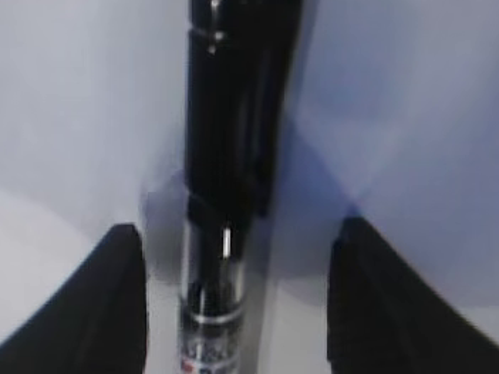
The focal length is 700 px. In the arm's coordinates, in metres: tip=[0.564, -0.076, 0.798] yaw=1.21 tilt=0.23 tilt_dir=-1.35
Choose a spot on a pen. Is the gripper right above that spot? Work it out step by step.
Pen: at (228, 209)
Where the gripper would land: (235, 244)
Offset right in the image ~ 0.000 m
Offset up in the image ~ 0.015 m
Image right, in the arm's axes = (cos(yaw), sin(yaw)) = (cos(1.21), sin(1.21)) = (0.353, 0.936)
Image up, in the arm's axes = (-sin(yaw), cos(yaw)) = (-0.936, 0.353)
Move = offset right * image right + offset up * image up = 0.000 * (0.353, 0.936) + 0.015 * (-0.936, 0.353) = (-0.014, 0.005) m
Target = tip + move = (0.564, -0.076) + (-0.014, 0.005) = (0.550, -0.071) m
Distance to move = sqrt((-0.014)**2 + 0.005**2) = 0.015 m
Lined up (within 0.02 m)? 0.015 < 0.02, so yes
